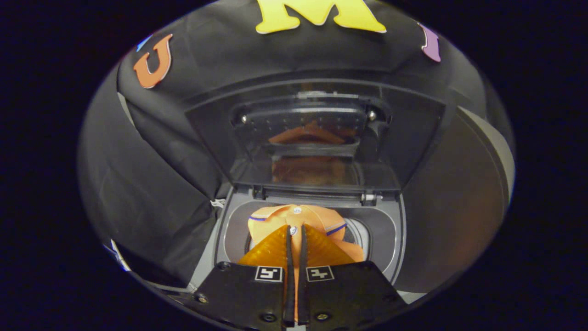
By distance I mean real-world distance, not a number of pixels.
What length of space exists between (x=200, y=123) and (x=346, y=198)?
26.9 cm

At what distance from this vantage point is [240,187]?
0.28 m

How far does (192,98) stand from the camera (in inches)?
15.32

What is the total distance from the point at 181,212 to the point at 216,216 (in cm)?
28.3

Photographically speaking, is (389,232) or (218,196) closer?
(389,232)

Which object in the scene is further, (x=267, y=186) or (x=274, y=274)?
(x=267, y=186)

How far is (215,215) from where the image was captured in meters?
0.90

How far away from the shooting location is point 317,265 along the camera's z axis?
7.2cm

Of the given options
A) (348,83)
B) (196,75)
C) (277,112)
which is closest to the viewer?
(348,83)

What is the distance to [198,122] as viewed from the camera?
0.550ft

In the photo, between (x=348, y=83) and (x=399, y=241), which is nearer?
(x=348, y=83)

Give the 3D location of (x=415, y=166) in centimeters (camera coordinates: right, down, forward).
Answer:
(17.2, -0.1, 16.6)

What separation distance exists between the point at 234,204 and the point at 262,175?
9.7 cm

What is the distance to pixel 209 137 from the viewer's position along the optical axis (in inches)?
7.36

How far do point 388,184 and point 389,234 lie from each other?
105 millimetres

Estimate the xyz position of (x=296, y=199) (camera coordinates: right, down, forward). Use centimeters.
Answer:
(-0.3, 6.6, 25.9)

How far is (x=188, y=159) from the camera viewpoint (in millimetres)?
677

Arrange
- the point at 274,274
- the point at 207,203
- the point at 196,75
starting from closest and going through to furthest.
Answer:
the point at 274,274 < the point at 196,75 < the point at 207,203

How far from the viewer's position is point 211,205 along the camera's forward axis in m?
0.91

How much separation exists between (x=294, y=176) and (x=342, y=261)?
163 millimetres

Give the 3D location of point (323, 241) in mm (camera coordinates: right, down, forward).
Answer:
(21, 69, 105)

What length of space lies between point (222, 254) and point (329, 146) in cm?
28.0

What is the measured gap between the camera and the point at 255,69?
1.089 ft
